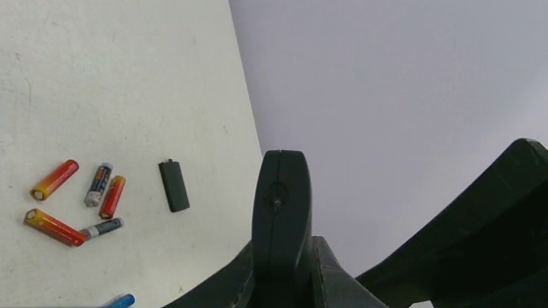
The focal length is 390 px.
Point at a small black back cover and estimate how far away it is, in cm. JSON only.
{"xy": [170, 168], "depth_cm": 43.6}
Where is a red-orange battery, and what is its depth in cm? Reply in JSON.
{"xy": [114, 192], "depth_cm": 33.2}
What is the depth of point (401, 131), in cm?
80.2
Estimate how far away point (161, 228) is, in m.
0.404
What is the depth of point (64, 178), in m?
0.280
